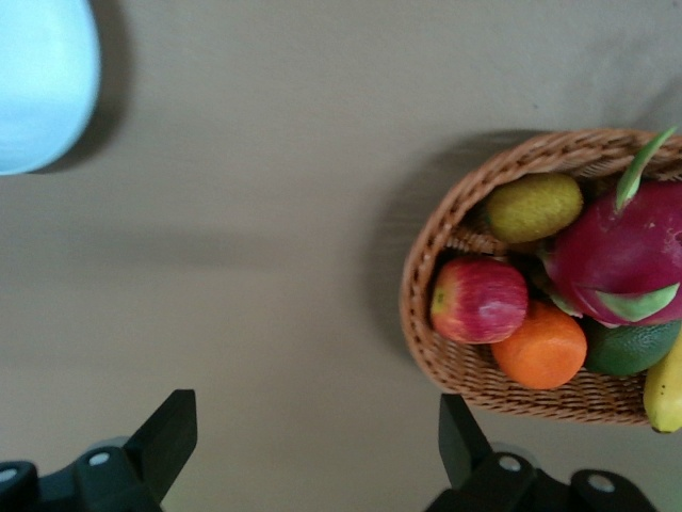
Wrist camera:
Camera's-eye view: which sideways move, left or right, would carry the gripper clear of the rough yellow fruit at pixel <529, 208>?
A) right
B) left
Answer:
B) left
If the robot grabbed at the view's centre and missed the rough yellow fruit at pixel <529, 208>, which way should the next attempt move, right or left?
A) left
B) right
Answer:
B) right
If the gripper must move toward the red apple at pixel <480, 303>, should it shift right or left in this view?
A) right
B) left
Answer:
A) right
